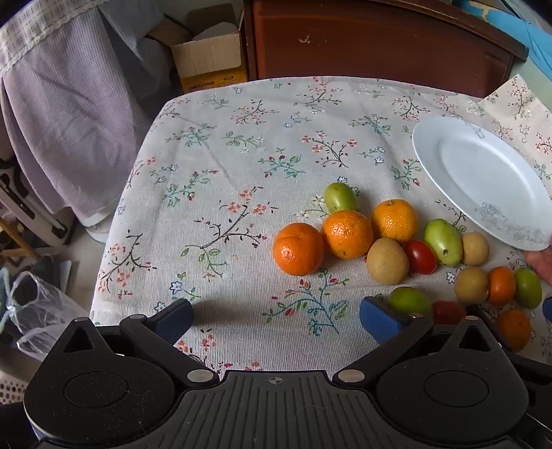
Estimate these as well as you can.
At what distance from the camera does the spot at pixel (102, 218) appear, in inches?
Approx. 19.7 in

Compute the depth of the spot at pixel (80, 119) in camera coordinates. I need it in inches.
Approx. 12.4 in

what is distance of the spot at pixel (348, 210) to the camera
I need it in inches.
Approx. 6.3 in

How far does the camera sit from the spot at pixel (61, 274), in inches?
Approx. 20.2 in

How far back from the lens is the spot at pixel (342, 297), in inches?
Approx. 6.0 in

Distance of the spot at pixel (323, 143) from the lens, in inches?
Approx. 9.4 in

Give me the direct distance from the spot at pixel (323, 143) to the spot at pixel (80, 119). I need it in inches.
Approx. 16.2 in

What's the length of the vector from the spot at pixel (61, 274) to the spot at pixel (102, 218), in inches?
Approx. 9.1 in

